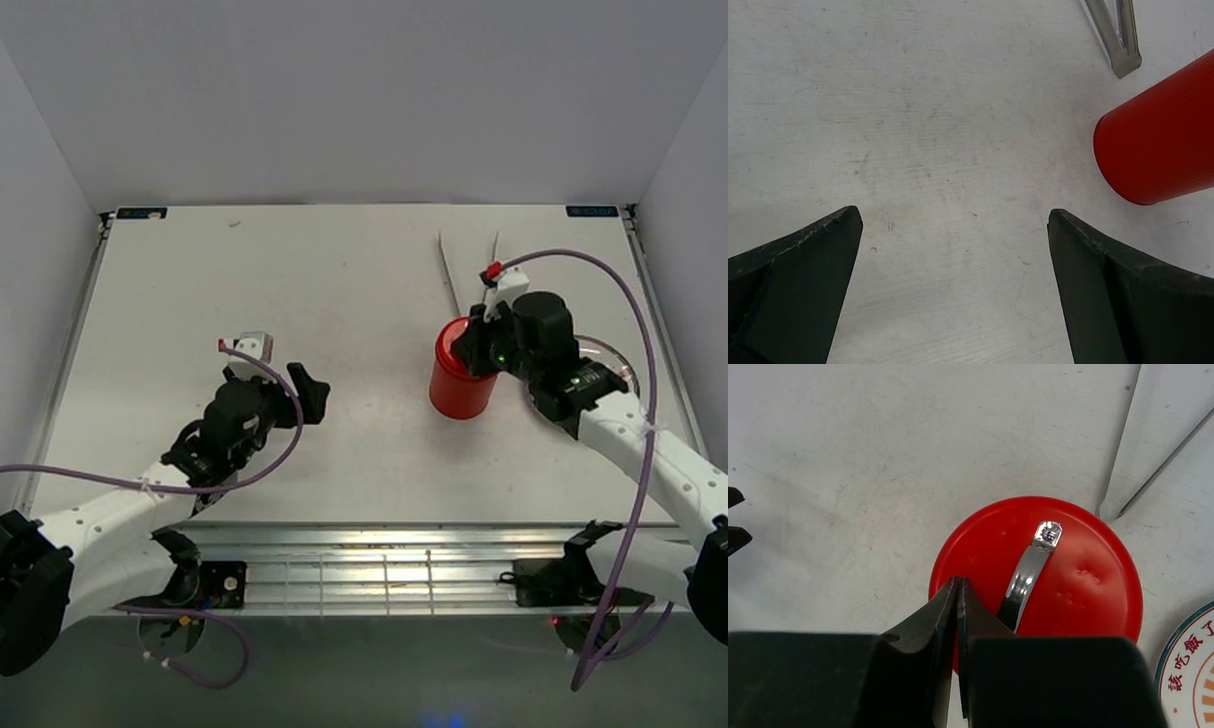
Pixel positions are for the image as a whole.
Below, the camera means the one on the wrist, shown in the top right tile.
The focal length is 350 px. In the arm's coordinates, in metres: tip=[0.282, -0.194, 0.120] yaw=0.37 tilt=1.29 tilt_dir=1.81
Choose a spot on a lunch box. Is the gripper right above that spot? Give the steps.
Lunch box: pixel (1186, 129)
Where the gripper would land: (892, 253)
Offset right in the picture ≈ 0.195 m
Offset up in the picture ≈ 0.093 m
Picture right, in the arm's axes = (cos(yaw), sin(yaw)) = (cos(0.37), sin(0.37)) = (0.932, 0.362)
Picture up, in the arm's axes = (-sin(yaw), cos(yaw)) = (-0.362, 0.932)
Move = offset right × picture right + offset up × picture up = 0.195 × (0.932, 0.362) + 0.093 × (-0.362, 0.932) = (0.148, 0.157) m
Target = tip + move = (0.282, -0.194) + (0.148, 0.157) = (0.430, -0.037) m
Length of the move = √(0.148² + 0.157²) = 0.216 m
Lined up (within 0.02 m)? 0.216 ≥ 0.02, so no
